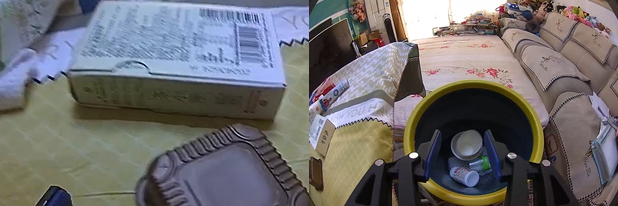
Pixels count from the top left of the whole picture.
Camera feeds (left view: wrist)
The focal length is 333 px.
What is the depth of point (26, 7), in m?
0.18
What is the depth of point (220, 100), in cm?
17.4
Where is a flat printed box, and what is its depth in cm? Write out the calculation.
Location: (178, 57)
Endpoints: (76, 49), (282, 67)
Size in pixels = sqrt((282 - 76)**2 + (67 - 49)**2) = 207 px
Real size ~ 11.1 cm
Depth = focal length * real size / size in pixels = 333 * 11.1 / 207 = 17.9 cm
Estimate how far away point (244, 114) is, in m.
0.18
